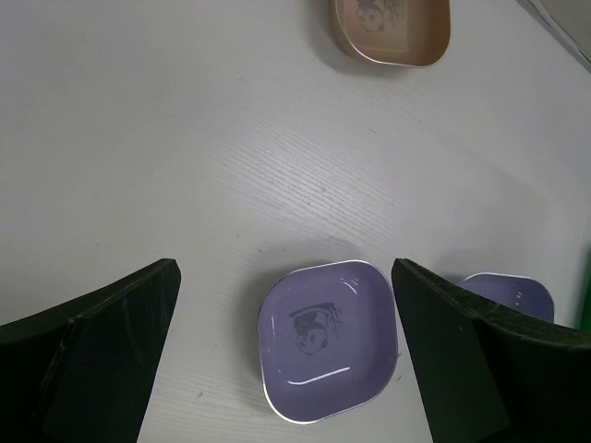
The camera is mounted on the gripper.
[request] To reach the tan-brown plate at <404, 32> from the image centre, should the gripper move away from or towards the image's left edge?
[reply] away from
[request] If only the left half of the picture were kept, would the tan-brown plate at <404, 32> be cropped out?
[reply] yes
